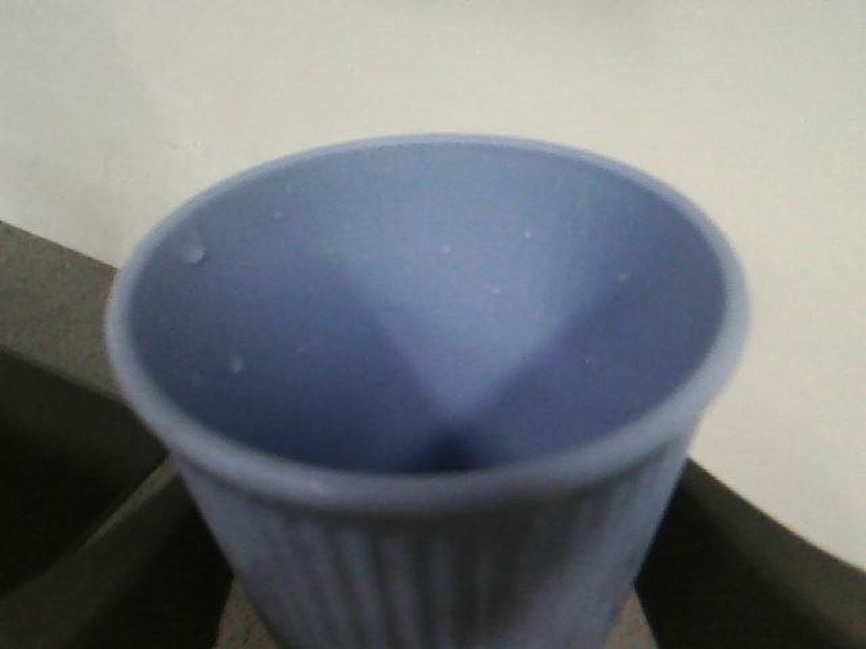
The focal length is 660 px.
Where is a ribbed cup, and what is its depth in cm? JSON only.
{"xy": [433, 407], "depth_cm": 14.6}
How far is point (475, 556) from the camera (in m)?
0.065
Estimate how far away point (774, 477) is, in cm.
39.1
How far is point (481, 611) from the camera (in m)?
0.073
